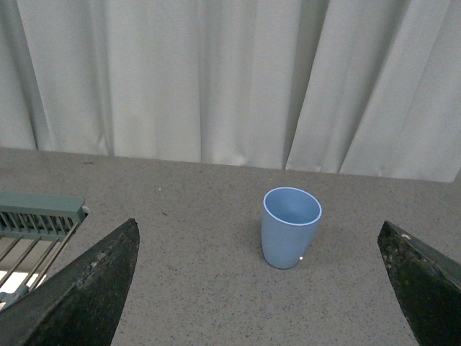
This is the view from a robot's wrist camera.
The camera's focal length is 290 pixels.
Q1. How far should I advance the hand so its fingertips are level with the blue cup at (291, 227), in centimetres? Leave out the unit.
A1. 19.9

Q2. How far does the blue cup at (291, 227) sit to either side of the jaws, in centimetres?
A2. 6.6 right

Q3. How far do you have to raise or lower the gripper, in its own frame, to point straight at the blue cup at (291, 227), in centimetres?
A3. 16.5 down

